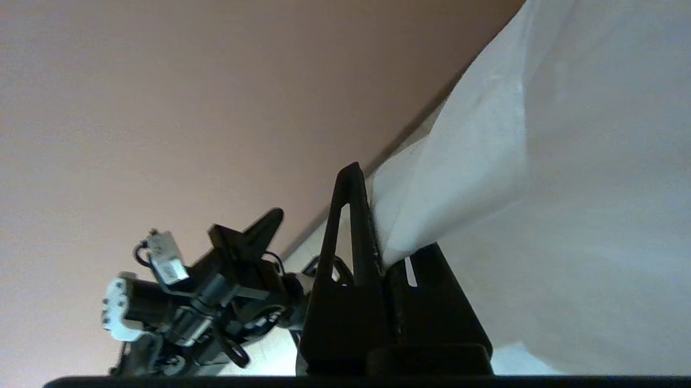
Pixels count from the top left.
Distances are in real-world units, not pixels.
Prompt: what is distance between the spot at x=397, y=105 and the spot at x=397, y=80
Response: 0.093 m.

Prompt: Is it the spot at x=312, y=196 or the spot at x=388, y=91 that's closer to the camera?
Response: The spot at x=388, y=91.

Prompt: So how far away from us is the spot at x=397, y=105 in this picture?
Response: 1.144 m.

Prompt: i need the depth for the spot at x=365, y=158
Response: 1.230 m.

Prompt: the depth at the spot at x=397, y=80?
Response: 1.076 m.

